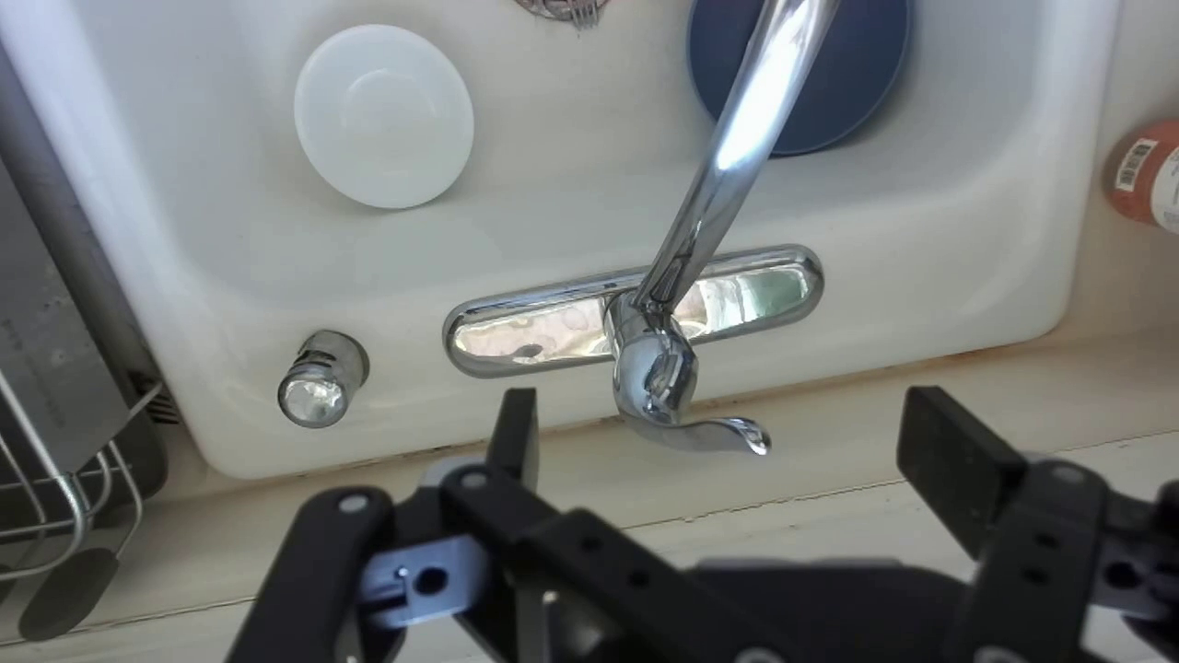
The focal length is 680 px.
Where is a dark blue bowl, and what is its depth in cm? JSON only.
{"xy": [839, 82], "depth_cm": 53.2}
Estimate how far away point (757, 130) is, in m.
0.291
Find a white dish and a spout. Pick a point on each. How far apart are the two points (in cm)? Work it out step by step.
White dish: pixel (385, 116), depth ≈ 53.5 cm
Spout: pixel (738, 138), depth ≈ 29.5 cm
Gap in the image plane ≈ 24.4 cm
Depth gap = 53.5 - 29.5 = 24.0 cm
Distance = √(gap in the image plane² + depth gap²) = √(24.4² + 24.0²) = 34.2 cm
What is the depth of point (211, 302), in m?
0.424
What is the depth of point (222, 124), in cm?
47.4
